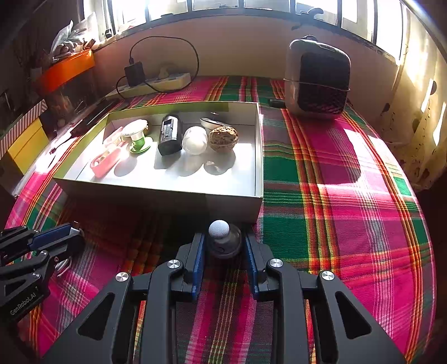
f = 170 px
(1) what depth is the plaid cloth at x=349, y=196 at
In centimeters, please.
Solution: Somewhere near 14.5 cm.
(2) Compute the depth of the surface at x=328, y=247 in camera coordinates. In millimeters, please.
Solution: 117 mm, roughly.
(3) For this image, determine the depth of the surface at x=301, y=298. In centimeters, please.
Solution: Depth: 5.3 cm.
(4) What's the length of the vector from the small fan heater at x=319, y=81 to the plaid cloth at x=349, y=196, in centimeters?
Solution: Around 17.4 cm.
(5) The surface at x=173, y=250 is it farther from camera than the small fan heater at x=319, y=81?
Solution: No.
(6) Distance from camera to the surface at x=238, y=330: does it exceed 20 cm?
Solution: No.
